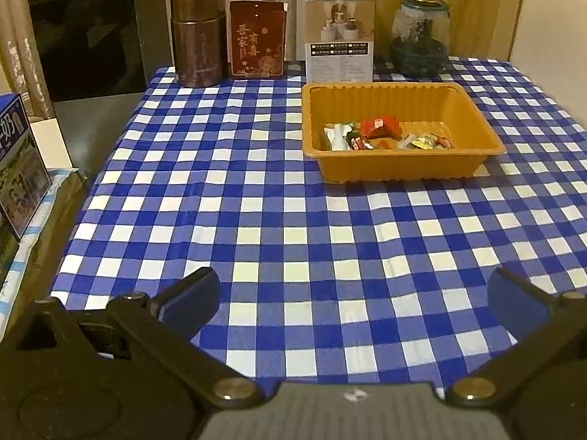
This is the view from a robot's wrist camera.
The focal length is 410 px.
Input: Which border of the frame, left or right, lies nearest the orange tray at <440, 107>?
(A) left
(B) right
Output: (B) right
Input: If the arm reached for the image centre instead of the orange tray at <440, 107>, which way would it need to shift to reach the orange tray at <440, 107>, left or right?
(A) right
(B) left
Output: (A) right
